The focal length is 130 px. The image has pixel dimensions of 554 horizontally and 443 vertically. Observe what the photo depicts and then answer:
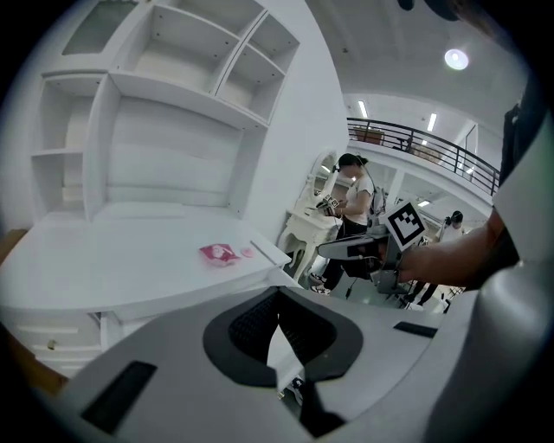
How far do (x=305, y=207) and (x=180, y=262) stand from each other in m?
1.290

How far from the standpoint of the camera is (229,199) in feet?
2.690

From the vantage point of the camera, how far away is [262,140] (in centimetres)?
59.9

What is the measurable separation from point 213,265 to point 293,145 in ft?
3.663

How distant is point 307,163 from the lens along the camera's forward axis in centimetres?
128.8

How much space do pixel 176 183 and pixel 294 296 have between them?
0.793m

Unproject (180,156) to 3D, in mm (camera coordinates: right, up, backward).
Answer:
(-494, 347, -548)

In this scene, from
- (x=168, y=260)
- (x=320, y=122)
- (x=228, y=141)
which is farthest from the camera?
(x=320, y=122)

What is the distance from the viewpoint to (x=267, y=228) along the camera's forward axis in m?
1.297

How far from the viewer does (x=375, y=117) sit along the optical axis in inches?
109.68

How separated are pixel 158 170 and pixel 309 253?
51.61 inches

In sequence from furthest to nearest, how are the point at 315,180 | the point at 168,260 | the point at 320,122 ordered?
1. the point at 315,180
2. the point at 320,122
3. the point at 168,260

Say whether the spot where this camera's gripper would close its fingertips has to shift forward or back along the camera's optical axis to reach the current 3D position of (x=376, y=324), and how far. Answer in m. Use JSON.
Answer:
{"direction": "back", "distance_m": 0.069}

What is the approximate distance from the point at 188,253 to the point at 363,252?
0.439 meters

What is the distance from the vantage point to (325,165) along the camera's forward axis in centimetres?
160.3

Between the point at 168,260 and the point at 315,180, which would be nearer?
the point at 168,260

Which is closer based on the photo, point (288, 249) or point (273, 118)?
point (273, 118)

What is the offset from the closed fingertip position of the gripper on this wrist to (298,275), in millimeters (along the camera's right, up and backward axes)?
(233, -517, -1235)

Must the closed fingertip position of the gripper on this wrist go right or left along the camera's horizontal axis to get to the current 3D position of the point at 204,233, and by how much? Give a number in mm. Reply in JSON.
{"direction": "left", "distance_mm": 287}

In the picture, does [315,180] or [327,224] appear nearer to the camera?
[327,224]

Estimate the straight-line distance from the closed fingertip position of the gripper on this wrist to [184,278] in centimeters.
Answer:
28.3

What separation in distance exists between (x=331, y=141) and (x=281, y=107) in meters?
0.939

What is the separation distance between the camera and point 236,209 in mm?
773

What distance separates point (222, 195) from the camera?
0.810m

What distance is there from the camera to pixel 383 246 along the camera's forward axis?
0.596 feet

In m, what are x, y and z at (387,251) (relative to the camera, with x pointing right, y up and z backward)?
(0.179, -0.046, -0.171)

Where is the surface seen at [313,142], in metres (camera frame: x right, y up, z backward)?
(0.392, 0.836, -1.203)
